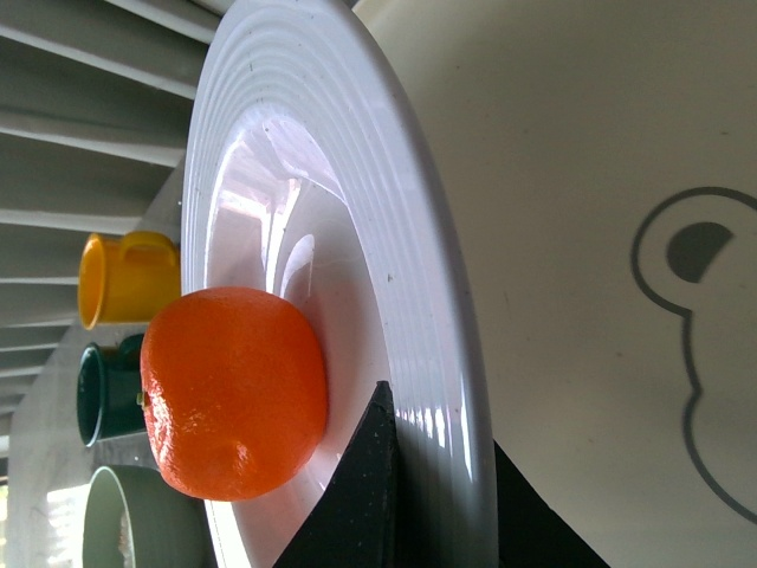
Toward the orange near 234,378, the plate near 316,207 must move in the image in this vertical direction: down.
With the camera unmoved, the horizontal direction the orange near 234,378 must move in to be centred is right.
